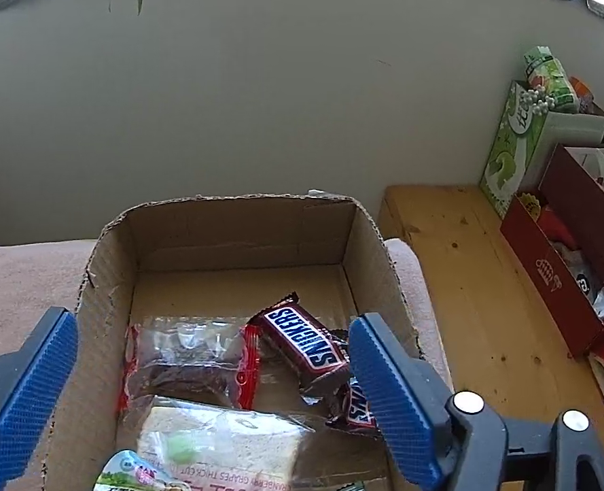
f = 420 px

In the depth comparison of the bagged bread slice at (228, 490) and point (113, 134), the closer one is the bagged bread slice at (228, 490).
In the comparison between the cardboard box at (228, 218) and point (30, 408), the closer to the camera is point (30, 408).
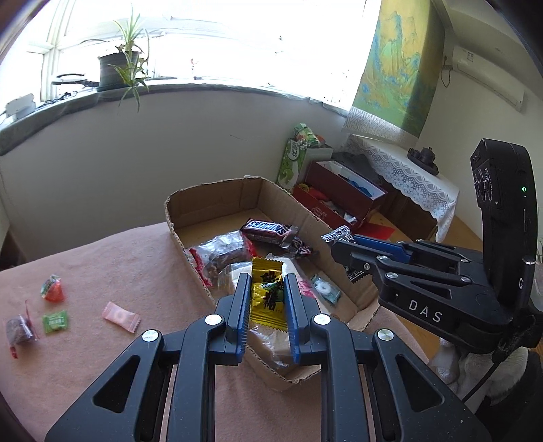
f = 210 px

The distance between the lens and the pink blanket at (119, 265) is 221 mm.
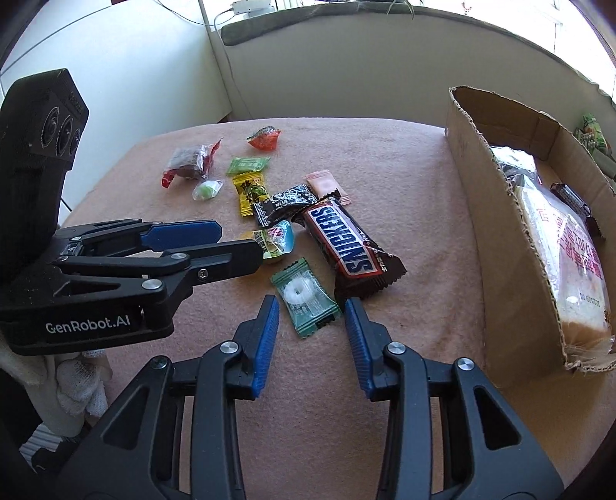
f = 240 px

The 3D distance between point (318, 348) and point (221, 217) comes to 134 mm.
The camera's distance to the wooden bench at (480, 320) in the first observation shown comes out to 606 mm.
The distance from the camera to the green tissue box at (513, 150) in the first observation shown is 704 mm.
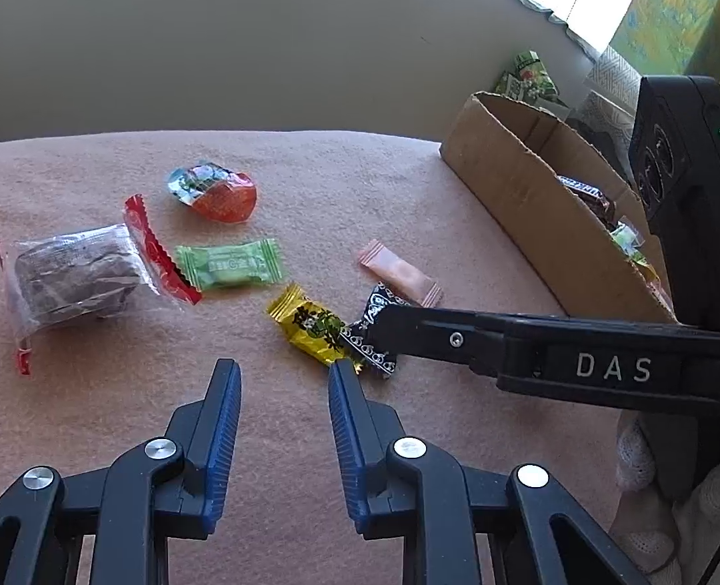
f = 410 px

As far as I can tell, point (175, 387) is 137 mm from the camera.
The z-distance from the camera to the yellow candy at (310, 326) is 168 mm.
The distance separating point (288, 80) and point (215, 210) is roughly 556 mm.
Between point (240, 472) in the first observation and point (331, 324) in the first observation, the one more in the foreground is point (240, 472) in the first observation.
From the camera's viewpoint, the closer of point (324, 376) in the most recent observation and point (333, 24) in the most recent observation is point (324, 376) in the most recent observation.
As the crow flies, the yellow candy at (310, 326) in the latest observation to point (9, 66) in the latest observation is 603 mm.
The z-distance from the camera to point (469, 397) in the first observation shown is 83 mm.
